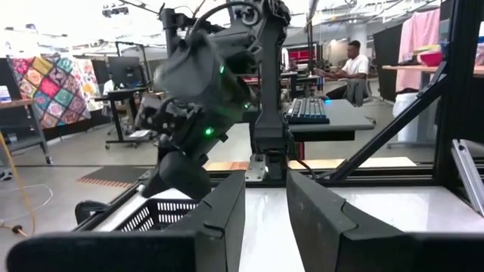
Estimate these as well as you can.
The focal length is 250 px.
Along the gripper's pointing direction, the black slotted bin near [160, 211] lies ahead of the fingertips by 30.4 cm.
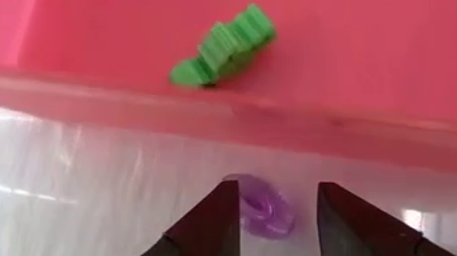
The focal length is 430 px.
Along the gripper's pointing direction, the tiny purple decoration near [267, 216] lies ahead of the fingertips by 1.1 cm.
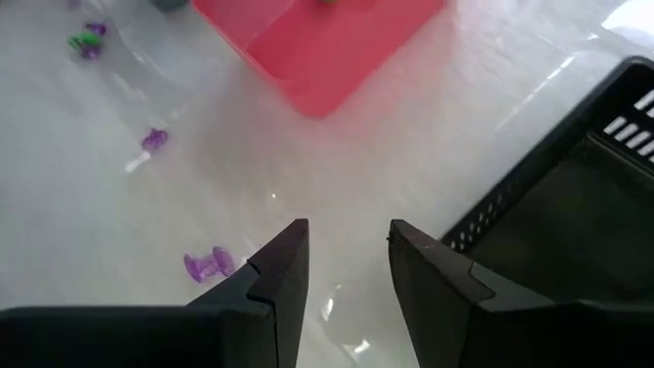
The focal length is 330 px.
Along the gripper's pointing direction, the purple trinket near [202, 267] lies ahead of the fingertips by 11.0 cm.
